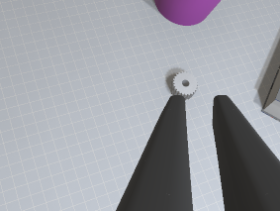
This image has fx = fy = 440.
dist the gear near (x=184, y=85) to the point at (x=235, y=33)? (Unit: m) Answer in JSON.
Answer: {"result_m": 0.089}
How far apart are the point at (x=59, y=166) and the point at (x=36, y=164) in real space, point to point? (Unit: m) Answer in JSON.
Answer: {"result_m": 0.018}
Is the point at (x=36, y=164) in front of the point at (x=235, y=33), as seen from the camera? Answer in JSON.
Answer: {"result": true}
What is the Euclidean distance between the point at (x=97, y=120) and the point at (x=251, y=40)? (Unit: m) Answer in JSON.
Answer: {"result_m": 0.186}
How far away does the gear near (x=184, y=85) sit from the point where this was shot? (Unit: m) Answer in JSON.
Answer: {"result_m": 0.421}
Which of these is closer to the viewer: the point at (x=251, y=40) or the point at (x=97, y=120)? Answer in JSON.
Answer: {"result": "point at (x=97, y=120)"}
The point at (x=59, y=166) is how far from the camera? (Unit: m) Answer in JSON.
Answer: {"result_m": 0.374}
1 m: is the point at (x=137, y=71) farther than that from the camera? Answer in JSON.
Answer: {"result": false}
